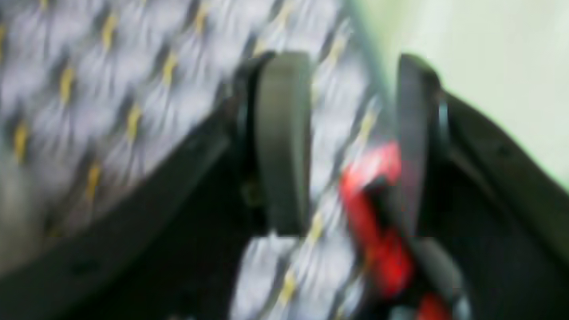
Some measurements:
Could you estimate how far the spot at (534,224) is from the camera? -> ~6.0 centimetres
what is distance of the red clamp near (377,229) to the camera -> ~19.8 centimetres
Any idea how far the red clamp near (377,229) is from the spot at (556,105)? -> ~13.7 centimetres
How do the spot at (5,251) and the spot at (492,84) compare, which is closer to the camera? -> the spot at (5,251)
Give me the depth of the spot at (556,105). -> ~23.4 centimetres
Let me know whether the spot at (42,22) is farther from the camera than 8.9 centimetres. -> yes
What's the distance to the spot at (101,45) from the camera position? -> ~19.5 centimetres
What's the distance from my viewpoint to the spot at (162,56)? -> ~19.7 centimetres
